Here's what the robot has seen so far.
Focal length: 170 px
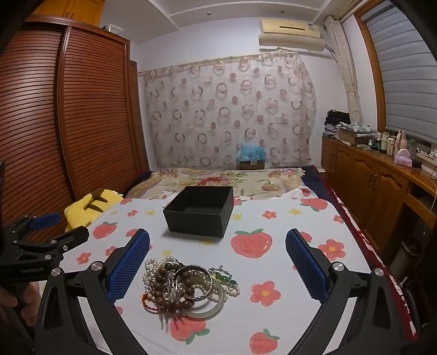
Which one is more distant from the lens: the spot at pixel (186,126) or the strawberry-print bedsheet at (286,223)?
the spot at pixel (186,126)
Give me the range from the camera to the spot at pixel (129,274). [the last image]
0.08 m
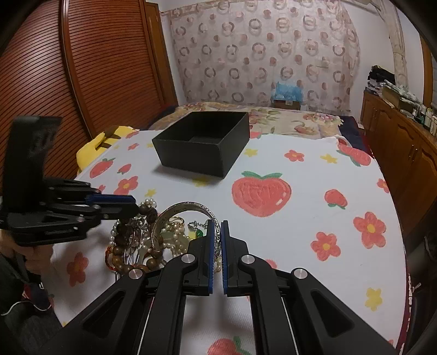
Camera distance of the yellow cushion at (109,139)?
0.66 m
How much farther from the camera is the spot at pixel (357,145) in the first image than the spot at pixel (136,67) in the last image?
0.24 m
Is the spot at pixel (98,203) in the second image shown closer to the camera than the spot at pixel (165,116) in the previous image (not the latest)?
yes
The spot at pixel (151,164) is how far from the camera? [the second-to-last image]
2.43 m
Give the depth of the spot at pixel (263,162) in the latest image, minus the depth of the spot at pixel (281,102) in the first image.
-1.56 m
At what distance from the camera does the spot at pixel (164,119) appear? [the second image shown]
1.15 m
